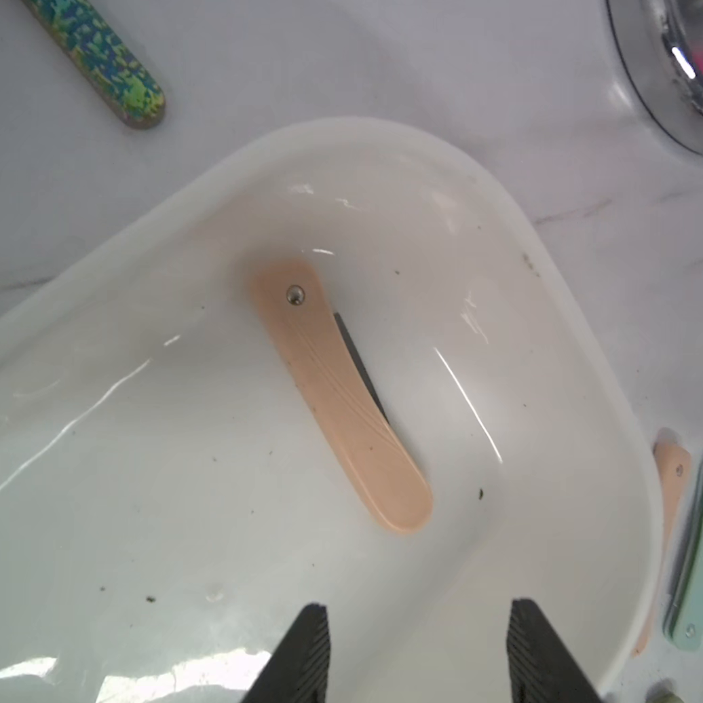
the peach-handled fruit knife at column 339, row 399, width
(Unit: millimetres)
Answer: 21 millimetres
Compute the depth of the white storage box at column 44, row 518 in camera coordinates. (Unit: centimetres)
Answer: 12.5 centimetres
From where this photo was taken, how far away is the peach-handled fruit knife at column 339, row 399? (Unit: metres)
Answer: 0.154 metres
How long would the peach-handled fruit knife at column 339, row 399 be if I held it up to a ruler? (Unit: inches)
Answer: 4.1 inches
